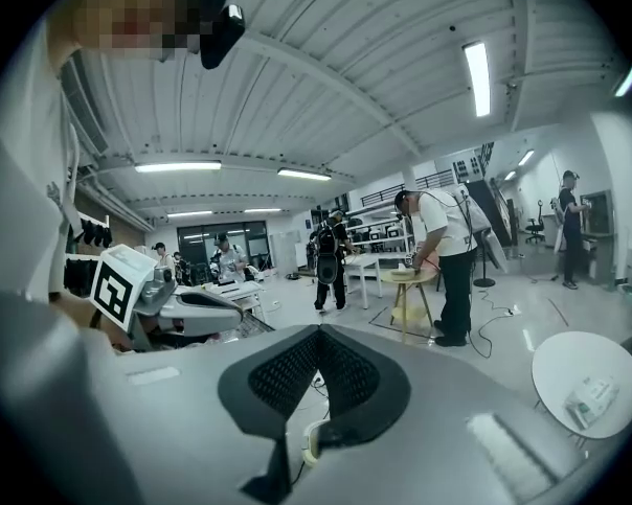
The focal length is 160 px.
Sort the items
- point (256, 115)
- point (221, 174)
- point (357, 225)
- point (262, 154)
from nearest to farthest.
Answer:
point (256, 115)
point (262, 154)
point (221, 174)
point (357, 225)

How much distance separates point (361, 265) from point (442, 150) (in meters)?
2.826

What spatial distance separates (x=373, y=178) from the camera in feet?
12.078

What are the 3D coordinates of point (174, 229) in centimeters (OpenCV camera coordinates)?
(-468.7, -71.5, 415.4)

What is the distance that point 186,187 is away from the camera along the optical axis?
2.848m

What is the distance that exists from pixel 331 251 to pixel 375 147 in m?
2.249

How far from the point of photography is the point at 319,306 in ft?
8.258

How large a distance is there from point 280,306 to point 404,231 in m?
2.921

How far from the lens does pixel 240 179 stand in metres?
3.165

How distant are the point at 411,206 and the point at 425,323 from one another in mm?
1382

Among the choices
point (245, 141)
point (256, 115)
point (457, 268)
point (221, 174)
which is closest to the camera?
point (457, 268)

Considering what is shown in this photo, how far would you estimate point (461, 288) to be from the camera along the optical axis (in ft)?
3.140

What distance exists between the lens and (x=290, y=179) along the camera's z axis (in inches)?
143.39

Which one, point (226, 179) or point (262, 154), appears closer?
point (262, 154)

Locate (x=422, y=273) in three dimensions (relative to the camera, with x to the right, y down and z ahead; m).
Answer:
(1.003, 0.206, 1.312)

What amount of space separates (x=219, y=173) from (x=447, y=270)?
3882 millimetres

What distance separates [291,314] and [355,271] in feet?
7.511

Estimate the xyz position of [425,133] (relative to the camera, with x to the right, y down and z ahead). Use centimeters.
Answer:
(191.4, -208.3, 198.2)

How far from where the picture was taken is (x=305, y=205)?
5286mm

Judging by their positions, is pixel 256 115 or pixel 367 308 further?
pixel 367 308

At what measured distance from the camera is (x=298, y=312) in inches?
107.41

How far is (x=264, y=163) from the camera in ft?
8.337

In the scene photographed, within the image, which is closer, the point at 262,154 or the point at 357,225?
the point at 262,154
